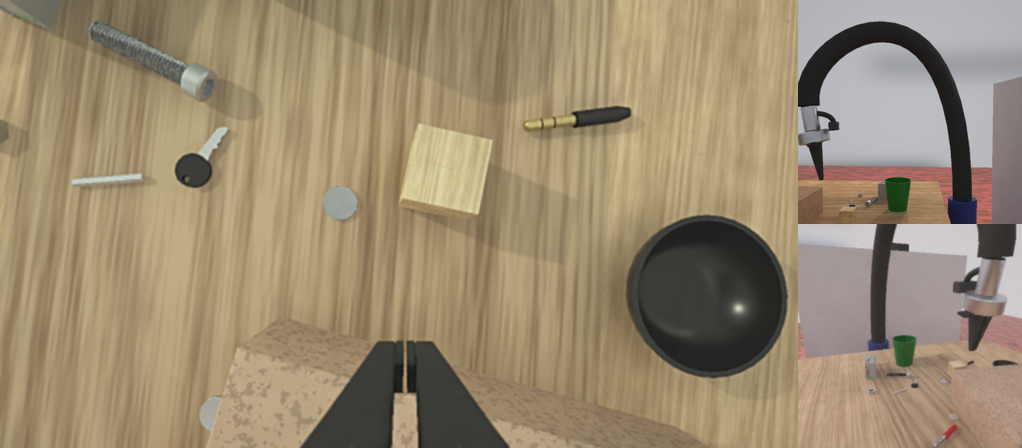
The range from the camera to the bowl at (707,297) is 10 inches.
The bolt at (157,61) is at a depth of 9 inches.
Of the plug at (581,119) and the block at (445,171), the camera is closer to the block.
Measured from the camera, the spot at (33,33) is 9 inches away.
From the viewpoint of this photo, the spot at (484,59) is 10 inches away.
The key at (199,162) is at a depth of 9 inches.
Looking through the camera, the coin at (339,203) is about 9 inches away.
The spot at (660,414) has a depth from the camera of 9 inches.
